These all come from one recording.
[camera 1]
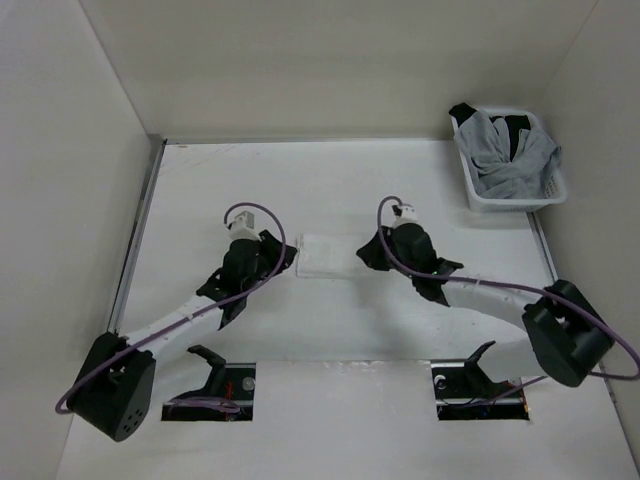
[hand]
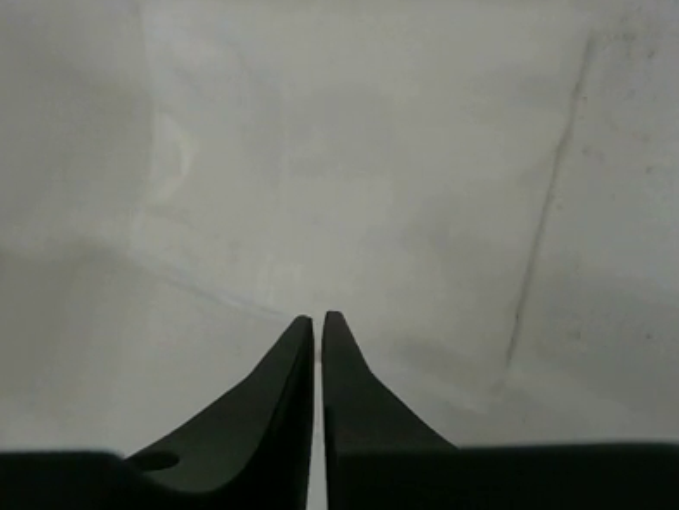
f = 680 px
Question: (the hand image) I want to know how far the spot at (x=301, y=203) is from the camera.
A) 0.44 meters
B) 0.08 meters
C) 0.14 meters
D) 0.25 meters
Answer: D)

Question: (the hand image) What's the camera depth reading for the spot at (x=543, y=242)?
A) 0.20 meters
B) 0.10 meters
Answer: A)

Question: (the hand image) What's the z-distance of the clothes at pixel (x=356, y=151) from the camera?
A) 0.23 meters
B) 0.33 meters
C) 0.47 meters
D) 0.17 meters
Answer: A)

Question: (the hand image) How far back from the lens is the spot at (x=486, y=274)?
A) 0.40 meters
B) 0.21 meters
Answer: B)

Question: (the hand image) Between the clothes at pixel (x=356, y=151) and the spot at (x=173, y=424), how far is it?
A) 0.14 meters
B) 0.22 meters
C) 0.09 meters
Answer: A)

